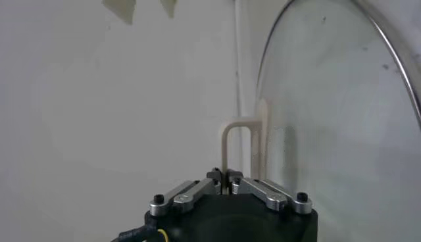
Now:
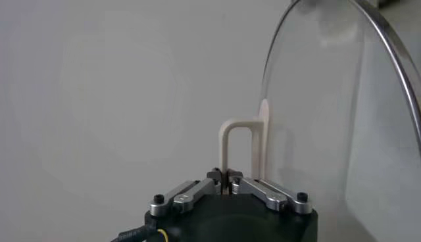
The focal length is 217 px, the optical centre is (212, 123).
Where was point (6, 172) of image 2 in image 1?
out of view
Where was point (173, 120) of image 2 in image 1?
[64, 126]
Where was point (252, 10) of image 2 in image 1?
[133, 20]
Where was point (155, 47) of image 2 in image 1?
[42, 55]
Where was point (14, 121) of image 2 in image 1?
out of view
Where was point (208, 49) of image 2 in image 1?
[94, 56]
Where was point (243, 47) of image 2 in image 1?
[127, 53]
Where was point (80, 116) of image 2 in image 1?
out of view
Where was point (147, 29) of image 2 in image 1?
[32, 38]
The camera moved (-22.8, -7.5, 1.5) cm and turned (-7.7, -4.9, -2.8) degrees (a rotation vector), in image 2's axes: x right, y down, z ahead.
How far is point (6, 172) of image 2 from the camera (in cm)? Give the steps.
In image 1: out of view, so can't triangulate
Estimated depth: about 59.8 cm
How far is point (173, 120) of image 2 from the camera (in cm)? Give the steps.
In image 1: (64, 126)
Lens distortion: small
Without the rotation = (64, 126) rotated by (7.7, 4.9, 2.8) degrees = (89, 91)
Parallax in x = 89 - 173 = -84 px
Pixels from centre = 89 - 212 = -123 px
Depth = (focal length * move right - pixels from centre * move ahead) / parallax = (217 * (-22.8) - (-123) * 1.5) / (-84) = (-4947.6 - (-184.5)) / (-84) = -4763.1 / (-84) = 56.7 cm
